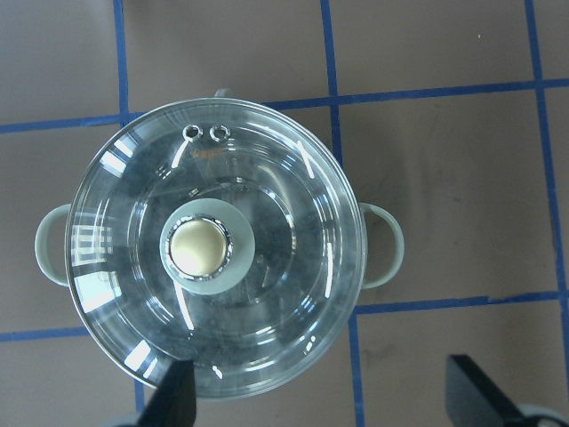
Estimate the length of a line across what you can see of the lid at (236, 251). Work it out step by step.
True size ~ 24.3 cm
Edges: (70, 214), (361, 280)
Size in pixels = sqrt((361 - 70)**2 + (280 - 214)**2) = 298 px
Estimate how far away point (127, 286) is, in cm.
37.4
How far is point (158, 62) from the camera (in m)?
0.477
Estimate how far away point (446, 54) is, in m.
0.472
